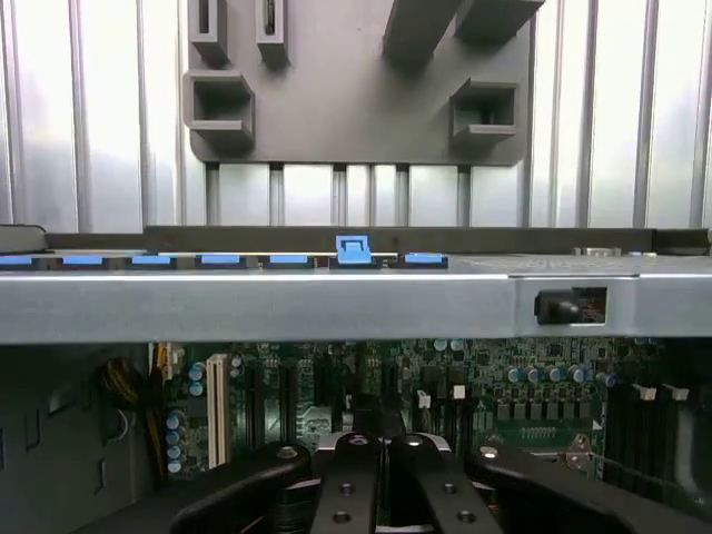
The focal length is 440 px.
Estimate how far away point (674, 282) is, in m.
0.117
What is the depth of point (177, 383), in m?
0.262
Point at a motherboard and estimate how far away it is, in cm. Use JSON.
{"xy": [532, 394], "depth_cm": 27.2}
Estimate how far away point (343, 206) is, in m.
0.280
